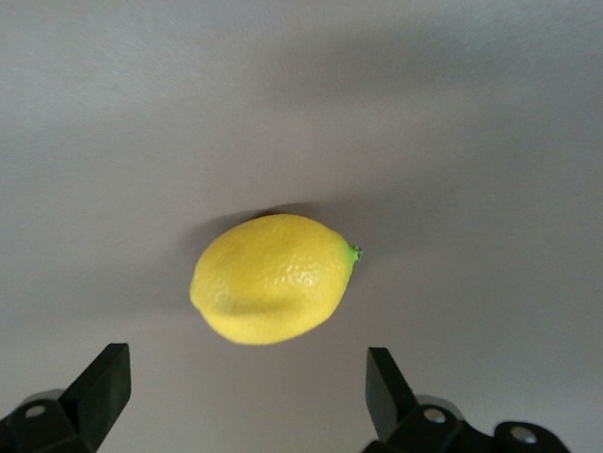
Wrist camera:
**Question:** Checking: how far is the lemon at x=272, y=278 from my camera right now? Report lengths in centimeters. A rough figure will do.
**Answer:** 19 centimeters or so.

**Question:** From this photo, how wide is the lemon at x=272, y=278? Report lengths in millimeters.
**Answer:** I'd estimate 72 millimeters.

